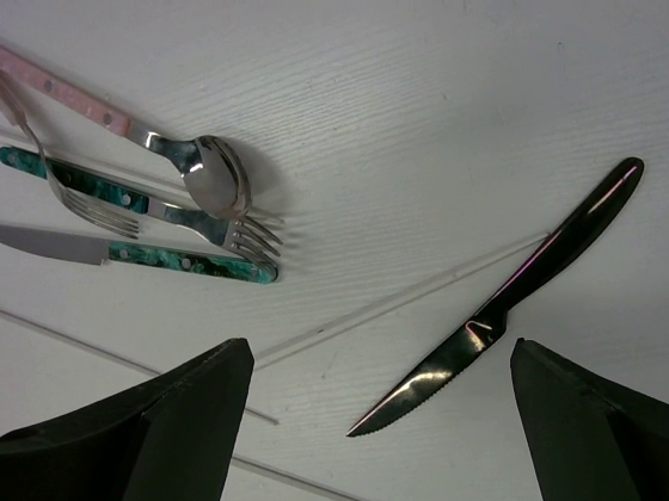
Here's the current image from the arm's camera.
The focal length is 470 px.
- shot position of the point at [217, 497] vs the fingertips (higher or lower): lower
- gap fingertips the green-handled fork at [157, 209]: 0.199 metres
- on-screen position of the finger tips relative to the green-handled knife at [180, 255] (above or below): below
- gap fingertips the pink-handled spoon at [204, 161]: 0.162 metres
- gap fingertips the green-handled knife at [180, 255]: 0.185 metres
